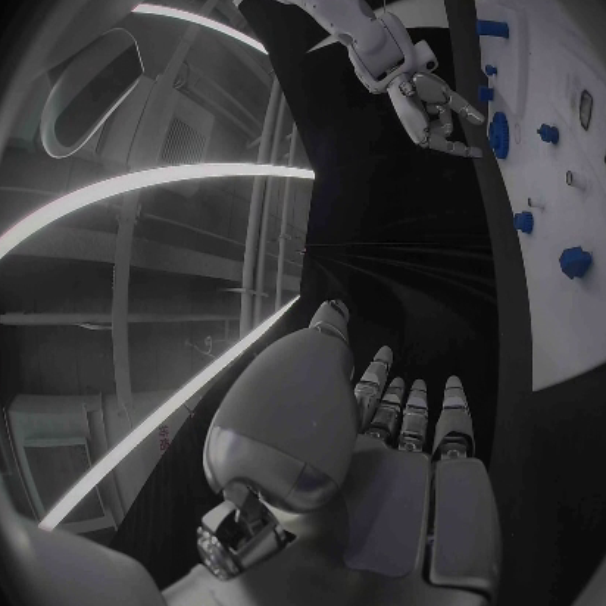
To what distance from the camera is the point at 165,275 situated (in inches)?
76.88

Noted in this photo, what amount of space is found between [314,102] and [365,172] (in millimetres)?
536

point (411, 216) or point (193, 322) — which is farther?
point (193, 322)

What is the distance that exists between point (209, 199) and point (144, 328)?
57.41 inches

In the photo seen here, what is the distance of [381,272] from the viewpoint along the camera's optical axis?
3.578 ft

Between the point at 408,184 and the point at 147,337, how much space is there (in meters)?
2.722

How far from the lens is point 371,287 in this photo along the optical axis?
3.574 ft

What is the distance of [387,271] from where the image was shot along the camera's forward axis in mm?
1074

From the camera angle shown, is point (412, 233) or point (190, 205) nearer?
point (412, 233)

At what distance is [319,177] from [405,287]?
105.6 cm

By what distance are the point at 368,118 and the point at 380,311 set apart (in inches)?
38.56

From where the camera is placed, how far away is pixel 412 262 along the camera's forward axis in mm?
998

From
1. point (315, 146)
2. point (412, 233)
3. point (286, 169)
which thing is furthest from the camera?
point (286, 169)

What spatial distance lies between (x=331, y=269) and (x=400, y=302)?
0.542 m

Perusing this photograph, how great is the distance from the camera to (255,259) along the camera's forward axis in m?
2.427

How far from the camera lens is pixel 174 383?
2140mm

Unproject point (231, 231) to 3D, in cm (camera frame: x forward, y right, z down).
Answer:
(254.5, -96.2, -76.7)

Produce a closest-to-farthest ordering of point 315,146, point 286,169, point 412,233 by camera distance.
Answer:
point 412,233 → point 315,146 → point 286,169

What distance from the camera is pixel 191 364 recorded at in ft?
7.612

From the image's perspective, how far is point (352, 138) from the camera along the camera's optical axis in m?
1.198

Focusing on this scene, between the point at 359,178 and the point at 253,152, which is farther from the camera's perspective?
the point at 253,152

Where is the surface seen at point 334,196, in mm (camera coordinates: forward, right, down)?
(1456, 234, -666)

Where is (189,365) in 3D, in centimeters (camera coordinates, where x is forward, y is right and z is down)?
(229.0, -147.2, 61.6)
